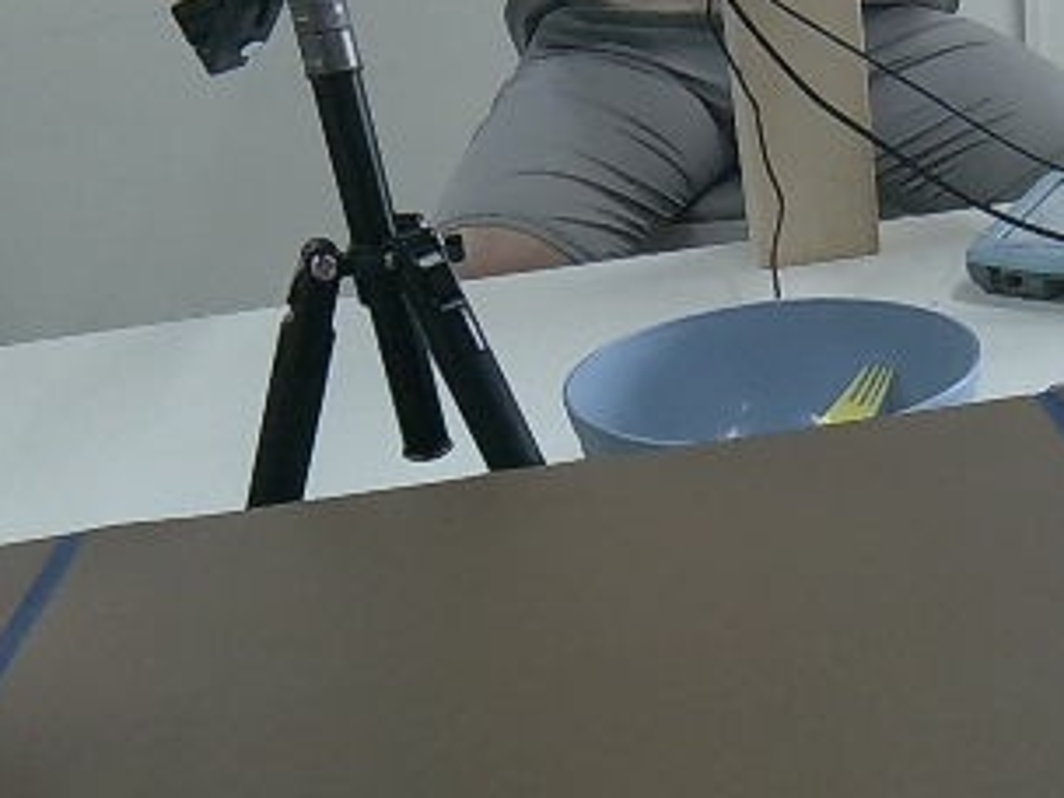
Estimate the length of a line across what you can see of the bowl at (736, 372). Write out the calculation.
Actual size ≈ 19.7 cm
Edges: (564, 397), (976, 336)
Size in pixels = √((976 − 564)² + (397 − 336)²) = 416 px
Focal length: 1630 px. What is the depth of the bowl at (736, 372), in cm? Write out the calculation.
Distance from the camera = focal length × actual size ÷ size in pixels = 1630 × 19.7 ÷ 416 = 77.2 cm
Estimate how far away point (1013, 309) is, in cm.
108.5
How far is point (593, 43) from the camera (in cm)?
154.6
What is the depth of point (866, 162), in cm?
120.1
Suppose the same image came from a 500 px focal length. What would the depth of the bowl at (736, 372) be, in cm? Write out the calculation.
Distance from the camera = focal length × actual size ÷ size in pixels = 500 × 19.7 ÷ 416 = 23.7 cm
